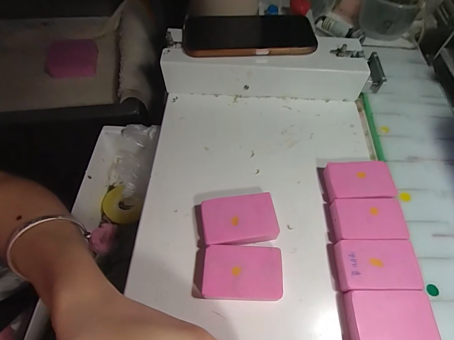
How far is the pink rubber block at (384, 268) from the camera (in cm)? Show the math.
Opposite edges: (335, 266), (418, 264)
True size ≈ 7.6 cm
Apparent size = √((418 - 335)² + (266 - 264)²) = 83 px
Focal length ≈ 270 px
Distance = focal length · true size / apparent size = 270 · 7.6 / 83 = 24.7 cm
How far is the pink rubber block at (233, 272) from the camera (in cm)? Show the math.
Opposite edges: (194, 271), (282, 274)
True size ≈ 7.8 cm
Apparent size = √((282 - 194)² + (274 - 271)²) = 88 px
Distance = focal length · true size / apparent size = 270 · 7.8 / 88 = 23.9 cm
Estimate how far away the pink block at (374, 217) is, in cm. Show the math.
Opposite edges: (331, 221), (405, 219)
True size ≈ 7.4 cm
Apparent size = √((405 - 331)² + (221 - 219)²) = 74 px
Distance = focal length · true size / apparent size = 270 · 7.4 / 74 = 27.0 cm
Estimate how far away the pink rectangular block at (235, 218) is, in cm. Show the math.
Opposite edges: (201, 224), (276, 216)
True size ≈ 7.3 cm
Apparent size = √((276 - 201)² + (224 - 216)²) = 75 px
Distance = focal length · true size / apparent size = 270 · 7.3 / 75 = 26.3 cm
